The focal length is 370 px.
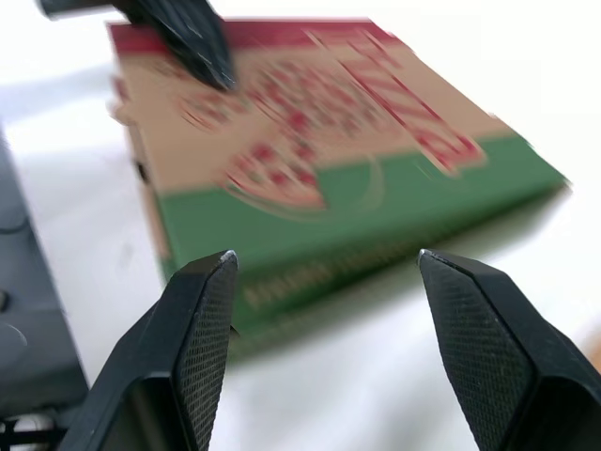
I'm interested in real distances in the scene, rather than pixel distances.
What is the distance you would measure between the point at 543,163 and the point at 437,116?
6.9 cm

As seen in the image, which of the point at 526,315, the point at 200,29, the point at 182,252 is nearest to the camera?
the point at 526,315

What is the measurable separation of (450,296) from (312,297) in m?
0.101

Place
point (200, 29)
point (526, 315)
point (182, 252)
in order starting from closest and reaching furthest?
1. point (526, 315)
2. point (182, 252)
3. point (200, 29)

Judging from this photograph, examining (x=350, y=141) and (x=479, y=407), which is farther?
(x=350, y=141)

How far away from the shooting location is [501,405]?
2.54 inches

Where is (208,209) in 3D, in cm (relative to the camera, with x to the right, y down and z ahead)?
(-3.7, -0.7, 14.7)

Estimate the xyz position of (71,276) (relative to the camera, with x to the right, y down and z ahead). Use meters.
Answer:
(-0.140, 0.030, 0.222)

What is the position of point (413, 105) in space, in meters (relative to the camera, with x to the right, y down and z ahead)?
(0.071, -0.077, 0.233)

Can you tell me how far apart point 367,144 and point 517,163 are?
0.093 metres

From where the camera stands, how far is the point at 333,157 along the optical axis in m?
0.185

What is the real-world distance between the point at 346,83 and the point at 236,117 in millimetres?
84

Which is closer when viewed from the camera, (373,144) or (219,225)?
(219,225)

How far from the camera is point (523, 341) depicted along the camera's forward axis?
6.0 cm

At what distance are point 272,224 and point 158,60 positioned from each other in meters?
0.125

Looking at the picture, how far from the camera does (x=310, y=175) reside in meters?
0.173

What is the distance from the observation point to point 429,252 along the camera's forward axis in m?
0.103

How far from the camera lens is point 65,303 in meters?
0.213

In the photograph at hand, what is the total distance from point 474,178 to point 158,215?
0.526 ft

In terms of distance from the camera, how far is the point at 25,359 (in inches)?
13.30

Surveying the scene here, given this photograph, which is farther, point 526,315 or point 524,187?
point 524,187

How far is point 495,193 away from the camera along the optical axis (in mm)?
194

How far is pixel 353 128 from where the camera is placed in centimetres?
20.5
